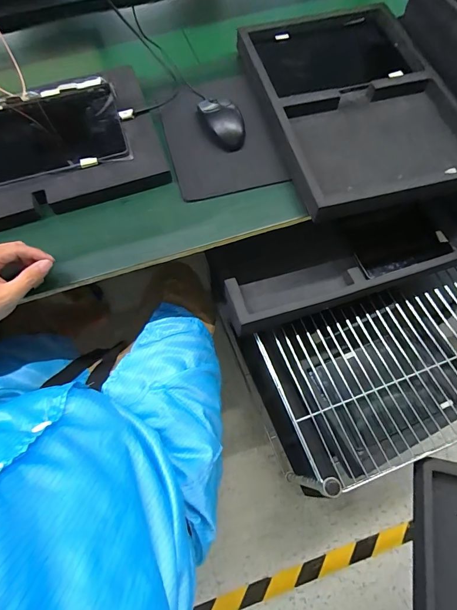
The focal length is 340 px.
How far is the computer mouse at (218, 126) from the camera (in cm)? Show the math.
Endpoints: (204, 99), (236, 151)
True span ≈ 10.0 cm
Apparent span = √((236 - 204)² + (151 - 99)²) = 61 px
Depth = focal length · true span / apparent span = 340 · 10.0 / 61 = 55.7 cm
